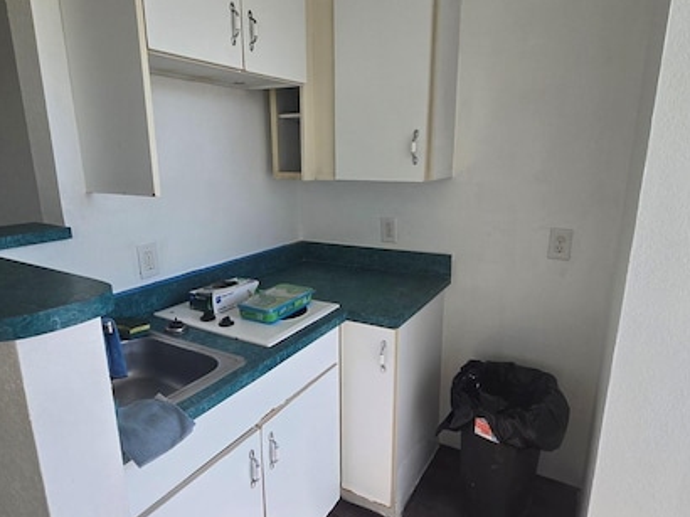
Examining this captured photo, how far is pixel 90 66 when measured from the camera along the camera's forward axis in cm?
120

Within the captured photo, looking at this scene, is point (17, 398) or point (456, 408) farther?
point (456, 408)

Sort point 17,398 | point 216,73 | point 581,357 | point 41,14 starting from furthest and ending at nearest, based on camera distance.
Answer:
point 581,357
point 216,73
point 41,14
point 17,398

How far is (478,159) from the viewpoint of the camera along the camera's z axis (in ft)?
5.94

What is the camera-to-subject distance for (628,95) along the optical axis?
1.54 metres

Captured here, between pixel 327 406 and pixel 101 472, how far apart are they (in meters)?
0.95

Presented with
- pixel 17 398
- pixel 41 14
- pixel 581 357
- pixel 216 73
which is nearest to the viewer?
pixel 17 398

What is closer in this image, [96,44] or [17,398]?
[17,398]

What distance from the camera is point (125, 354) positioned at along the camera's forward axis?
4.40ft

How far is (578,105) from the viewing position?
162 cm

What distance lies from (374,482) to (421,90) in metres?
1.50

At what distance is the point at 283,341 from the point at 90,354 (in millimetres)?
692

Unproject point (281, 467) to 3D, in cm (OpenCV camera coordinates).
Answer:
(-20, 65, 135)

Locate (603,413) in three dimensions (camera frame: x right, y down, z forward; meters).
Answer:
(0.70, 0.42, 1.21)

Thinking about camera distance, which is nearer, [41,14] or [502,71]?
[41,14]

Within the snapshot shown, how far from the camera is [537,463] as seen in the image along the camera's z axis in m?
1.83

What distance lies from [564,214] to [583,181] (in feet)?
0.45

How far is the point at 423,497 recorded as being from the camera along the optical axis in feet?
6.06

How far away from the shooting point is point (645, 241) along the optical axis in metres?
1.06

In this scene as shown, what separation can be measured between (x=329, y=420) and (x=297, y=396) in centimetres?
27

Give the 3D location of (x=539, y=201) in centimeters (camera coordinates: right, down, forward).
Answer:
(76, -22, 174)

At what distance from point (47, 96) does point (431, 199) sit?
1.43 m

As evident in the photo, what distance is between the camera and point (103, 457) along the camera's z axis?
0.69 metres
